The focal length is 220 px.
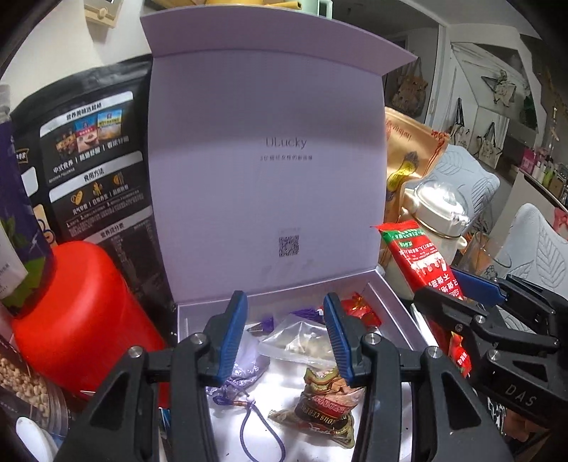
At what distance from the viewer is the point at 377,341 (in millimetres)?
72

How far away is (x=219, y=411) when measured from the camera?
15.1 cm

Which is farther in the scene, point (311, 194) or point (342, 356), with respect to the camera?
point (311, 194)

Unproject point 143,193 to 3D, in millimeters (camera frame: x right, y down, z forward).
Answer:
(-113, -38, 149)

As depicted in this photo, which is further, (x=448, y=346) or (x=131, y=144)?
(x=131, y=144)

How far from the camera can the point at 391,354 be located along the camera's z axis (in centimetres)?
6.4

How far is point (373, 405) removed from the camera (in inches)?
1.77

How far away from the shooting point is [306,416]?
12.6 cm

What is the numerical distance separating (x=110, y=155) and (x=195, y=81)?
86mm

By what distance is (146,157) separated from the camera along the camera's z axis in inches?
5.43

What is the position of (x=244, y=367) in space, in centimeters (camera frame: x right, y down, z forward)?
(-3.4, 11.1, 16.6)

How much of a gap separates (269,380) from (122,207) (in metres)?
0.206

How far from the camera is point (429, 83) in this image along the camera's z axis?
1.189m

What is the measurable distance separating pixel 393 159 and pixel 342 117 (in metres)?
0.084

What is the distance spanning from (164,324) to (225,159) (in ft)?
0.593

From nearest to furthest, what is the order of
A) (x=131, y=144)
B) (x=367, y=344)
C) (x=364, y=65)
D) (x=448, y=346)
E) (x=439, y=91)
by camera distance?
(x=367, y=344)
(x=448, y=346)
(x=131, y=144)
(x=364, y=65)
(x=439, y=91)

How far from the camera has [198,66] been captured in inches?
4.79

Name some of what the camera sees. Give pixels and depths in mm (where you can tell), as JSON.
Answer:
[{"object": "open lilac gift box", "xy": [388, 293], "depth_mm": 221}, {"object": "green-brown snack packet", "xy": [328, 409], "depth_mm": 125}, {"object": "purple-labelled jar", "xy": [17, 220]}, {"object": "red jar", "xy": [74, 306]}, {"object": "purple drawstring pouch", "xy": [245, 366], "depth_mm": 167}, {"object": "clear bag", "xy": [302, 341]}]
